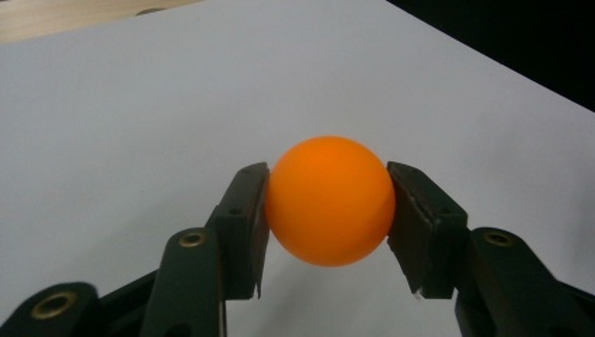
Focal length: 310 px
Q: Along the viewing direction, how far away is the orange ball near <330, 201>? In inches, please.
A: Approximately 3 in.
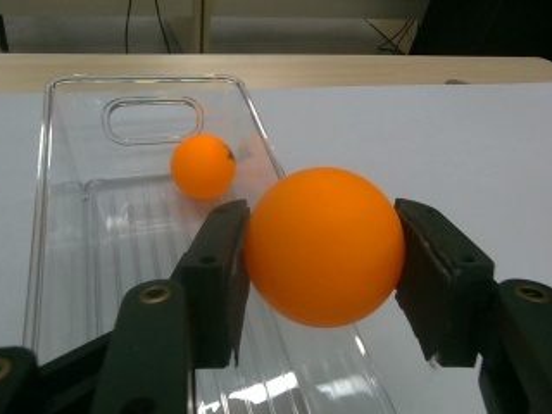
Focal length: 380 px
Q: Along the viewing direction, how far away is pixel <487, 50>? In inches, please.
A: Approximately 50 in.
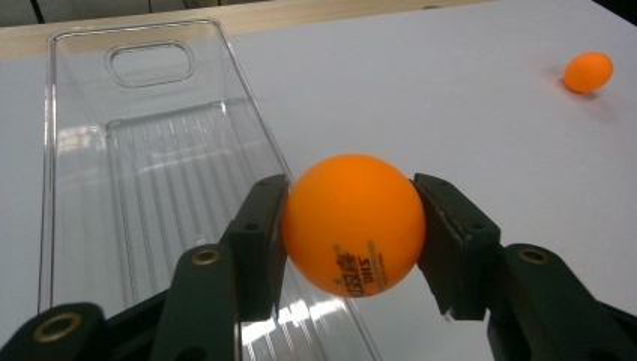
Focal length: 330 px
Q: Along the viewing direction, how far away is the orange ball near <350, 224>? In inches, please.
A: Approximately 3 in.
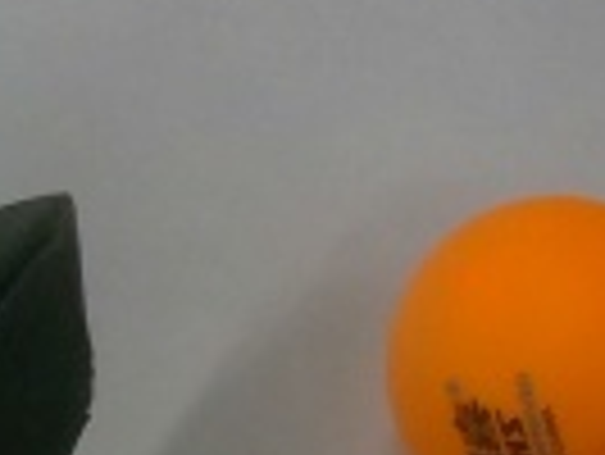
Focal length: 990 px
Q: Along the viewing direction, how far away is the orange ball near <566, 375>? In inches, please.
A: Approximately 4 in.
